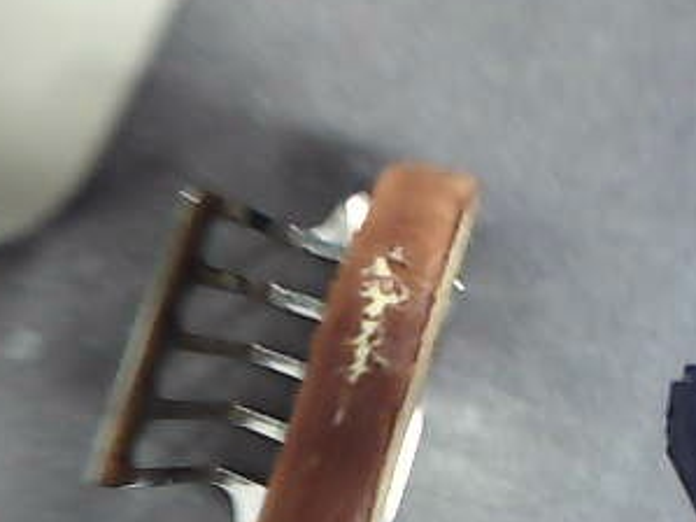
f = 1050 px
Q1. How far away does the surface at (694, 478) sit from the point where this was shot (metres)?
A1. 0.131 m

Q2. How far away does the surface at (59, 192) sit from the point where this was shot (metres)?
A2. 0.326 m

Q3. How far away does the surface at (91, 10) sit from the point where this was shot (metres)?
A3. 0.287 m

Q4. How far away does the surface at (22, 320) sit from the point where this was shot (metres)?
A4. 0.351 m

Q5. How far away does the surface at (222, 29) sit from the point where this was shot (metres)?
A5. 0.346 m

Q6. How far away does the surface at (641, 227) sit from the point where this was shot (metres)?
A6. 0.311 m

